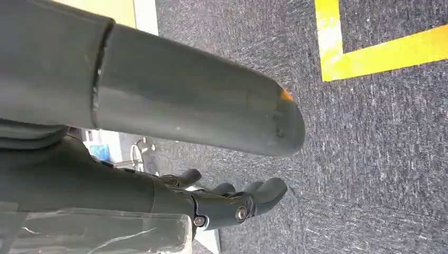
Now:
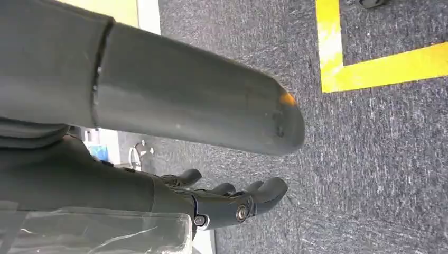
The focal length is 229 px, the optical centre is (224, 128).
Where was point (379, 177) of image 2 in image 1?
[381, 164]
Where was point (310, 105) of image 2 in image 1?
[310, 95]
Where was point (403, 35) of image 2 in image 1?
[403, 19]
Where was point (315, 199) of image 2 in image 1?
[317, 188]
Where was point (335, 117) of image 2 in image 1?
[336, 106]
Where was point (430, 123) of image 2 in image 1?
[433, 107]
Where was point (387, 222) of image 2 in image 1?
[390, 208]
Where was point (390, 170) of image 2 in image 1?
[392, 156]
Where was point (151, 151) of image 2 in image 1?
[152, 147]
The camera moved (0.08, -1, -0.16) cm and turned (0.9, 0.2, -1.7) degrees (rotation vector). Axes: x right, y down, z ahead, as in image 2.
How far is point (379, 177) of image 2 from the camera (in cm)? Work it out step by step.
Same point in image 1: (381, 164)
Lens distortion: small
Without the rotation = (381, 164) rotated by (-0.9, -0.2, 1.7) degrees = (379, 172)
Shift in y = 172 - 177 = -5 px, too small to triangulate
Depth by eye ≈ 47.3 cm
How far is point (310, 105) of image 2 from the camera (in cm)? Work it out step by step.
Same point in image 1: (310, 95)
Lens distortion: small
Without the rotation = (310, 95) rotated by (-0.9, -0.2, 1.7) degrees = (310, 101)
Shift in y = 101 - 105 = -4 px, too small to triangulate
Depth by eye ≈ 58.5 cm
